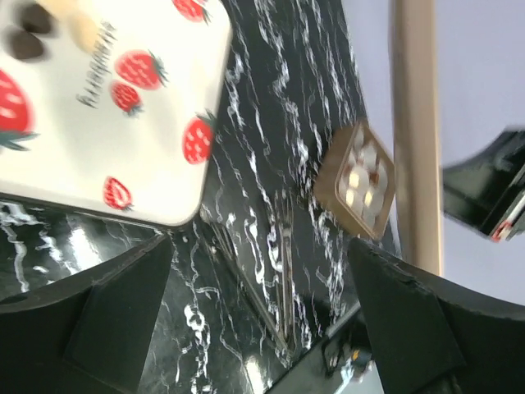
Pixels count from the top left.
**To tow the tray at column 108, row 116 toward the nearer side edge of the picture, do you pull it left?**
Yes.

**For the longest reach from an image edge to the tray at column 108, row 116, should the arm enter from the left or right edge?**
Right.

